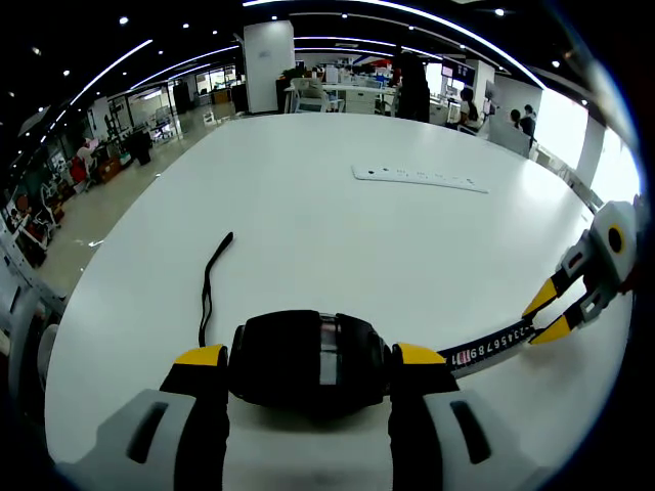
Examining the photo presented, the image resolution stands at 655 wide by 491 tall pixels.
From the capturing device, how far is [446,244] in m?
0.227

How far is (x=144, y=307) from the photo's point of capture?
0.166 m

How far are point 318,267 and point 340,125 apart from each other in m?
0.555

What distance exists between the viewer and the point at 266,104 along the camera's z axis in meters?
4.119

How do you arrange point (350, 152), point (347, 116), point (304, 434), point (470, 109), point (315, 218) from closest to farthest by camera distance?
point (304, 434) < point (315, 218) < point (350, 152) < point (347, 116) < point (470, 109)

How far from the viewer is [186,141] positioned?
3.143m

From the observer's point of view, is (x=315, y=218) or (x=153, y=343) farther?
(x=315, y=218)

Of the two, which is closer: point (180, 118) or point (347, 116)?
point (347, 116)

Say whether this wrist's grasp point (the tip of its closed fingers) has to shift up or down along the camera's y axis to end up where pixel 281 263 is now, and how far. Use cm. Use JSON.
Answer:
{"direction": "up", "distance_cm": 4.4}

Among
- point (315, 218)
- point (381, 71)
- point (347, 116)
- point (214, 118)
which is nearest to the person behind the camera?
point (315, 218)

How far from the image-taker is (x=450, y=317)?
163 mm

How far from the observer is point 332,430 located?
10.7cm

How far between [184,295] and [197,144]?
557mm

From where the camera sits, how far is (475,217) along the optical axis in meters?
0.269

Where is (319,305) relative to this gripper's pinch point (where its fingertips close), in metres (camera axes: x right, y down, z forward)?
(-0.002, -0.011, 0.063)

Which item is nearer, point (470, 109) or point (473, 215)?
point (473, 215)

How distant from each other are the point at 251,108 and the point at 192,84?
199.9cm

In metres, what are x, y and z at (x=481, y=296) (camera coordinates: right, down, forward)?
(0.172, 0.050, 0.176)

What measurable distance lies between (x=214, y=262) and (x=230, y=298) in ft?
0.170

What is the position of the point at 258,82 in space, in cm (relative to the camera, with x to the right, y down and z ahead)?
(-137.2, -382.0, 372.7)

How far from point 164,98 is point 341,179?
592.3 centimetres

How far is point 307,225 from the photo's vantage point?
249 mm

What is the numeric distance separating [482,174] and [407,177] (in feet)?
0.877

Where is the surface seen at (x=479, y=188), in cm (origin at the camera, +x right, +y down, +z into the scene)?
(33.2, -12.4, 34.1)

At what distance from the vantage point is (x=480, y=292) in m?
0.179

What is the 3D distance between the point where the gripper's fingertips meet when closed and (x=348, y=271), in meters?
0.098

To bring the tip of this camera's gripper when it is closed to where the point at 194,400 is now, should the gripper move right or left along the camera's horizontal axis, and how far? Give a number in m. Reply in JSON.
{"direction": "left", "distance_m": 0.048}
